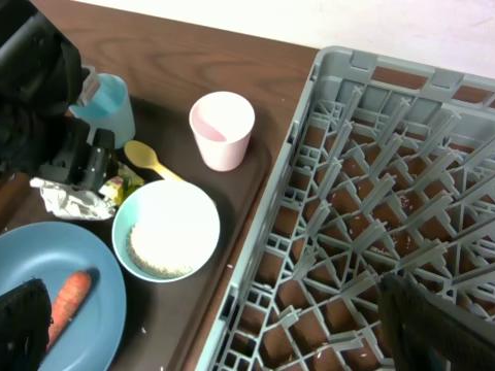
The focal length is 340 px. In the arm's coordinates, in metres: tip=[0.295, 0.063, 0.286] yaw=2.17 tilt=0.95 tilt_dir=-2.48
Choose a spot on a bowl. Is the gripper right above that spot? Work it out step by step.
Bowl: pixel (172, 209)
Going straight down, the gripper lands at: (230, 357)
Gap right in the picture ≈ -0.068 m
Gap up in the picture ≈ 0.164 m
Picture right, in the arm's axes = (cos(yaw), sin(yaw)) = (cos(2.17), sin(2.17)) = (-0.564, 0.826)
Picture up, in the arm's axes = (-sin(yaw), cos(yaw)) = (-0.826, -0.564)
Move = gap right × picture right + gap up × picture up = -0.068 × (-0.564, 0.826) + 0.164 × (-0.826, -0.564) = (-0.097, -0.149) m
New position = tip + move = (0.295, 0.063) + (-0.097, -0.149) = (0.198, -0.086) m
Distance to move = √((-0.097)² + (-0.149)²) = 0.178 m
Lined up (within 0.02 m)? 0.178 ≥ 0.02, so no
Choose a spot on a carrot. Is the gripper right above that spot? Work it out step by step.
Carrot: pixel (71, 295)
Going straight down, the gripper lands at: (230, 357)
Gap right in the picture ≈ -0.171 m
Gap up in the picture ≈ 0.058 m
Picture right, in the arm's axes = (cos(yaw), sin(yaw)) = (cos(2.17), sin(2.17)) = (-0.564, 0.826)
Picture up, in the arm's axes = (-sin(yaw), cos(yaw)) = (-0.826, -0.564)
Move = gap right × picture right + gap up × picture up = -0.171 × (-0.564, 0.826) + 0.058 × (-0.826, -0.564) = (0.049, -0.174) m
New position = tip + move = (0.295, 0.063) + (0.049, -0.174) = (0.344, -0.111) m
Distance to move = √(0.049² + (-0.174)²) = 0.181 m
Lined up (within 0.02 m)? 0.181 ≥ 0.02, so no
